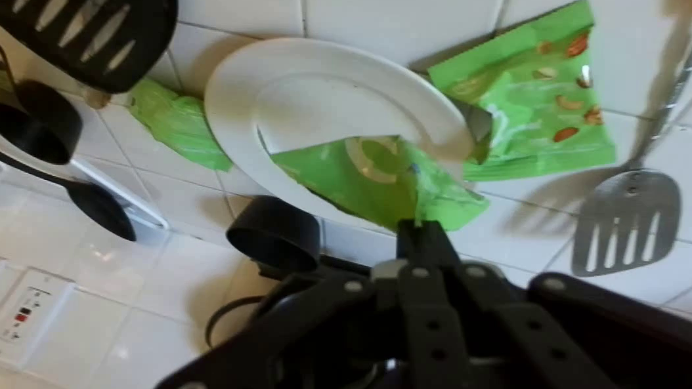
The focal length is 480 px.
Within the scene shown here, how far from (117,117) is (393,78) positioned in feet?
0.981

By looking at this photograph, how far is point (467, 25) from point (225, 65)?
16.7 centimetres

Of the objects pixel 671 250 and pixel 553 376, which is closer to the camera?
pixel 553 376

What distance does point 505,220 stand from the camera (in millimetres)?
408

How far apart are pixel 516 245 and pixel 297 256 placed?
0.745 ft

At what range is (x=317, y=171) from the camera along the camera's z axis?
0.185 metres

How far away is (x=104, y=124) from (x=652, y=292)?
544 mm

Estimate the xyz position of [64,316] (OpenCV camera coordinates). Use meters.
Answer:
(-0.357, 0.155, 0.603)

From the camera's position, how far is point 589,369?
85 millimetres

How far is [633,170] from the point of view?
0.313 m

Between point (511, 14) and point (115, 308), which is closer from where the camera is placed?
point (511, 14)

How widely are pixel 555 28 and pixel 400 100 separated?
0.100 m

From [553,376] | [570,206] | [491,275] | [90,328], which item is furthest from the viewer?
[90,328]

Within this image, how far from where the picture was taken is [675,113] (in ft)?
0.896

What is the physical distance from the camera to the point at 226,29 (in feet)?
1.057

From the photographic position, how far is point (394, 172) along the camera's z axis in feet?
0.584

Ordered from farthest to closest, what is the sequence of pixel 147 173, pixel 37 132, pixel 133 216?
pixel 133 216 → pixel 147 173 → pixel 37 132

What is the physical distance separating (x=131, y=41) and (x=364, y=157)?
0.213 metres

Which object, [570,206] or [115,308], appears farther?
[115,308]

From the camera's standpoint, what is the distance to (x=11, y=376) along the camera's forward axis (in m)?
0.564

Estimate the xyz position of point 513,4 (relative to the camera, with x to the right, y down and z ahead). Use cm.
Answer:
(8.5, -9.7, 24.7)

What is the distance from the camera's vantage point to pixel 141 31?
0.308 m

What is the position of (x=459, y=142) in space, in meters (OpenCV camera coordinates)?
(0.074, -0.034, 0.317)
